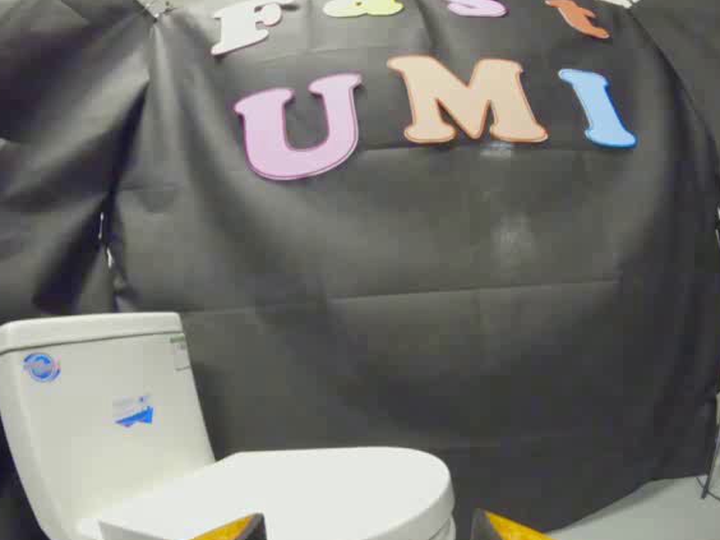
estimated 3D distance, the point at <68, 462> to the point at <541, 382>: 844 mm.
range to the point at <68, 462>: 373 mm.
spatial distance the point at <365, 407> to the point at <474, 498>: 336 mm.
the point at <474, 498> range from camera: 739 mm.
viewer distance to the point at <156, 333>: 630 mm.
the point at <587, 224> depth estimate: 820 mm.
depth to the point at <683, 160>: 843 mm.
